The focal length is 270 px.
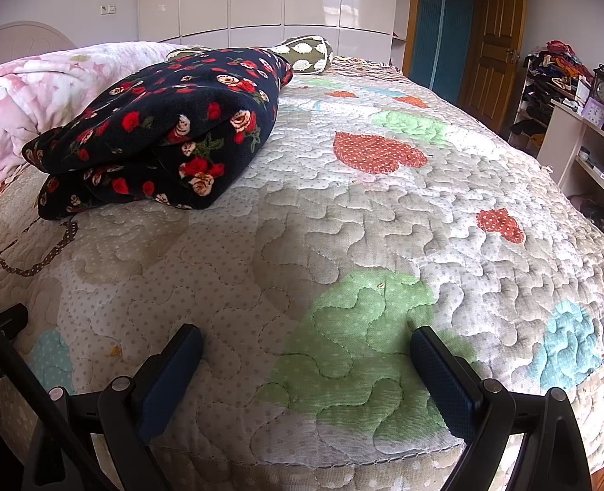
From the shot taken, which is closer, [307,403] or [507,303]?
[307,403]

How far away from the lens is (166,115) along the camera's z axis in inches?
5.79

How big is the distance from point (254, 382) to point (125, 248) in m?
0.13

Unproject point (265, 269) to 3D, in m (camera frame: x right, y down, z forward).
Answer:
(-0.022, 0.014, 0.157)

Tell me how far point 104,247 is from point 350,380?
0.19 meters

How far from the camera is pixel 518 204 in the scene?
22.3cm

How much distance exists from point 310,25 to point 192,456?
7.990 feet

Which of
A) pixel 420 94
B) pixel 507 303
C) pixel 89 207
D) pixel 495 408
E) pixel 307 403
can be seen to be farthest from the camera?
pixel 420 94

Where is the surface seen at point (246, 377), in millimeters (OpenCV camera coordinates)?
(-26, 62, 114)

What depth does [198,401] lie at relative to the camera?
102mm

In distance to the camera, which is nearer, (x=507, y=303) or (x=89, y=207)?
(x=507, y=303)

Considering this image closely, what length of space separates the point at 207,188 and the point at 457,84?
3.25 m

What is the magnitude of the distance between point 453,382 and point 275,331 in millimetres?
87

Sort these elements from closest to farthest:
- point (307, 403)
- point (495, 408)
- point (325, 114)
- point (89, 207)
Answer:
1. point (495, 408)
2. point (307, 403)
3. point (89, 207)
4. point (325, 114)

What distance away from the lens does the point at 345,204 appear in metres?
0.20

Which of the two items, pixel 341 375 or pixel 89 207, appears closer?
pixel 341 375

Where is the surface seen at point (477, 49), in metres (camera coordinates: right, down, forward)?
(1.779, -1.994, 1.715)

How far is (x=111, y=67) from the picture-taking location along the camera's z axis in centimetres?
48.8

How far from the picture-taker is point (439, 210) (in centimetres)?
20.4

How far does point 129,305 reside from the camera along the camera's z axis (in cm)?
13.2

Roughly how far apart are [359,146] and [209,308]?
0.24 metres

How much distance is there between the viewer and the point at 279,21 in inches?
62.33

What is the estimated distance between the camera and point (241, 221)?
0.18 metres
